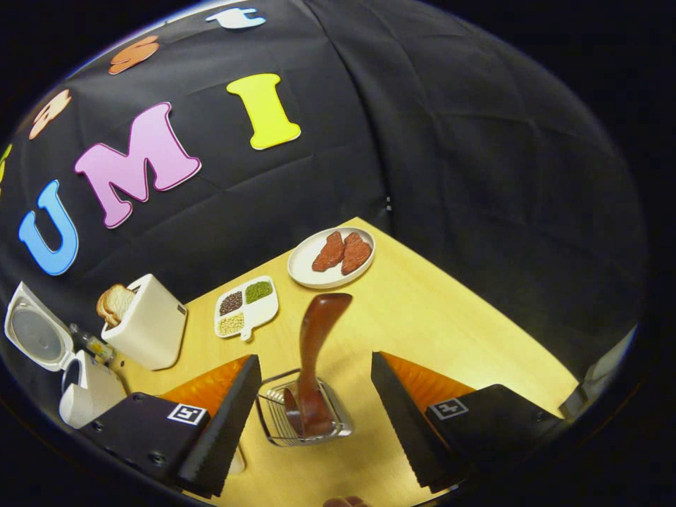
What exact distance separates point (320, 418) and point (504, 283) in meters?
0.832

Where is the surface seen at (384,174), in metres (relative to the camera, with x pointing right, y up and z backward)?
(0.193, 0.362, -0.859)

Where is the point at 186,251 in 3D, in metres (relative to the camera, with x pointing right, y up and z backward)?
(-0.456, 0.009, -0.576)

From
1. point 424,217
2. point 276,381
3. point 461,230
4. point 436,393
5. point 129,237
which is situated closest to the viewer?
point 436,393

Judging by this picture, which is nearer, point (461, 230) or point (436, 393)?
point (436, 393)

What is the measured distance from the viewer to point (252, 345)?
36.1 cm

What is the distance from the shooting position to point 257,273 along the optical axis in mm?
560

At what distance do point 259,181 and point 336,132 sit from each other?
1.093 ft

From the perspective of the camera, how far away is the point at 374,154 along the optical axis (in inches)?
31.50

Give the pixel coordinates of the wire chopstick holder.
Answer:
(303, 417)

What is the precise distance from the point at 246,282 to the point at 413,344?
0.407 meters

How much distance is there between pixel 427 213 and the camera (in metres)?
0.807

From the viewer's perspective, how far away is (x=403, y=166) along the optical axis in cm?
75.9

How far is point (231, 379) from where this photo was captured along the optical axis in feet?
0.305

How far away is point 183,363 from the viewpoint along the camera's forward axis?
344 mm

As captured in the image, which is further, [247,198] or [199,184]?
[247,198]

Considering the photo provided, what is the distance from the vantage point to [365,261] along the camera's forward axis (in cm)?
44.7

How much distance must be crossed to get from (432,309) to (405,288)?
0.070m
